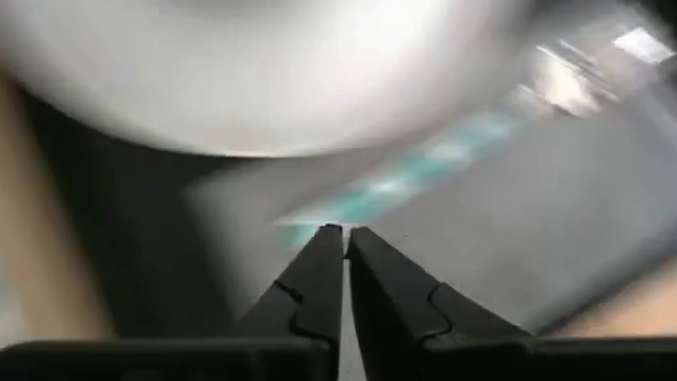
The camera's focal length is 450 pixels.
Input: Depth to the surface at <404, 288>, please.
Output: 7.5 centimetres
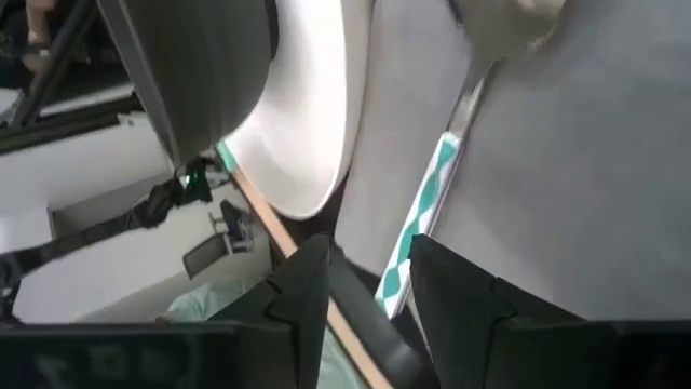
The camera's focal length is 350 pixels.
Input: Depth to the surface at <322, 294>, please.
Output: 8.3 centimetres
